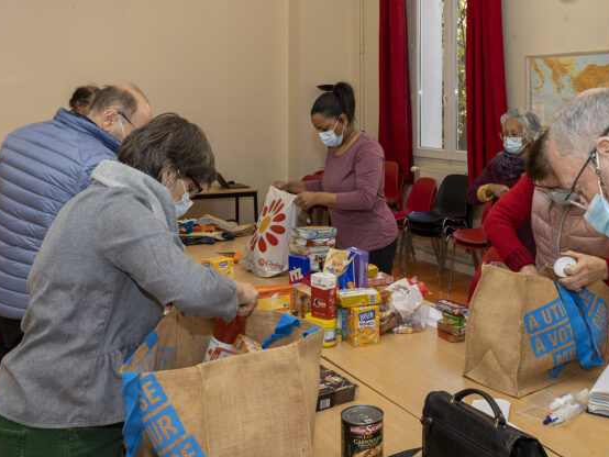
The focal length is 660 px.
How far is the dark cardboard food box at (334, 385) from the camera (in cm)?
176.2
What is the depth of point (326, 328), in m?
2.188
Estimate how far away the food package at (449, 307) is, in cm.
228.1
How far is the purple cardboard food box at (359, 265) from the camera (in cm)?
244.7
